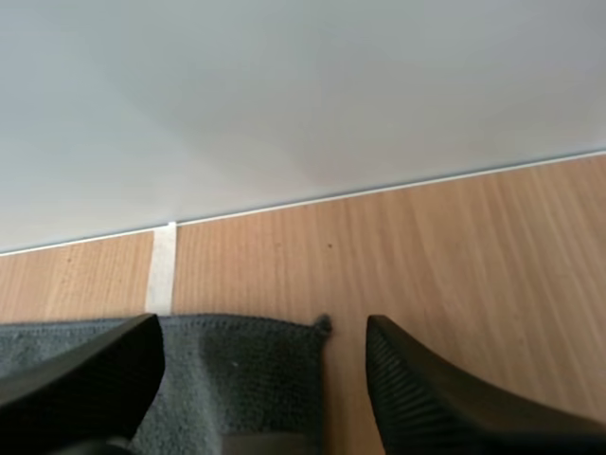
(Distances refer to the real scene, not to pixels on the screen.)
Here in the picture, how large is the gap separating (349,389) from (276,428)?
0.026m

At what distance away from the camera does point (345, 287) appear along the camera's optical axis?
0.127 metres

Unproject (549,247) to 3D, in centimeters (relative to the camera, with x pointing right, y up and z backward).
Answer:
(7.7, -0.5, -11.5)

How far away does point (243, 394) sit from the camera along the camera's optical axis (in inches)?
4.62

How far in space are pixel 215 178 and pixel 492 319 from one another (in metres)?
0.102

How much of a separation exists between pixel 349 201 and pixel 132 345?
0.282ft

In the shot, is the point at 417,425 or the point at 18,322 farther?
the point at 18,322

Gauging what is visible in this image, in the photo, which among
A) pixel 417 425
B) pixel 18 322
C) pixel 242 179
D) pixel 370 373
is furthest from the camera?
pixel 18 322

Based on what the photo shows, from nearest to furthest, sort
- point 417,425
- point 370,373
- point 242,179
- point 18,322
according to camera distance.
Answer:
point 417,425 → point 370,373 → point 242,179 → point 18,322

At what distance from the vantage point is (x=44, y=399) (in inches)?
2.56

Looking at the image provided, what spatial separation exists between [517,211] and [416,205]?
1.29 inches

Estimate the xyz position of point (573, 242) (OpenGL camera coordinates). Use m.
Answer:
(0.084, -0.004, -0.114)

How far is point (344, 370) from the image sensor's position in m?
0.119

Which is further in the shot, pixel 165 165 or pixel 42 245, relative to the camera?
pixel 42 245

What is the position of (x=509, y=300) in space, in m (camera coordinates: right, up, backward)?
(0.063, -0.022, -0.113)

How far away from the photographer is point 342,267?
13.0 centimetres

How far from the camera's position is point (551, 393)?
0.102 m

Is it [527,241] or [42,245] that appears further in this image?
[42,245]

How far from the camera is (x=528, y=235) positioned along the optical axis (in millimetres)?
118

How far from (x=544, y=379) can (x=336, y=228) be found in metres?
0.078

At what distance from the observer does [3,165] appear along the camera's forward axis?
0.382 feet

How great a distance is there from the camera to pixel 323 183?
13.7 cm

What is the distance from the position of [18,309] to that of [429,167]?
0.184 metres
